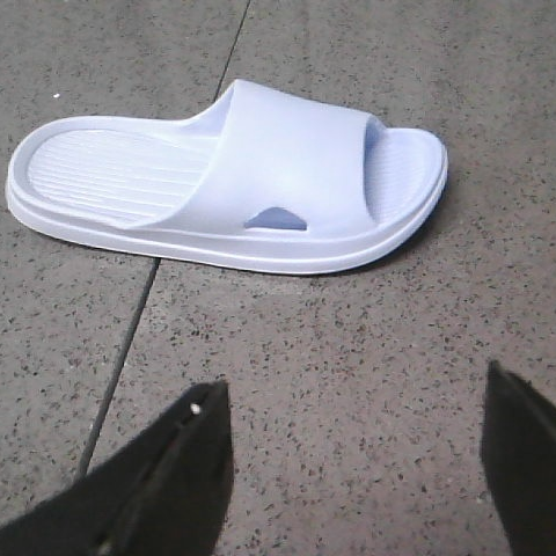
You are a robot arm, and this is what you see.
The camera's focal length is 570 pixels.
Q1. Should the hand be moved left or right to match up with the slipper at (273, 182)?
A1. Left.

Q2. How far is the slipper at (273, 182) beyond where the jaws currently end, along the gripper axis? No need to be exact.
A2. 18 centimetres.

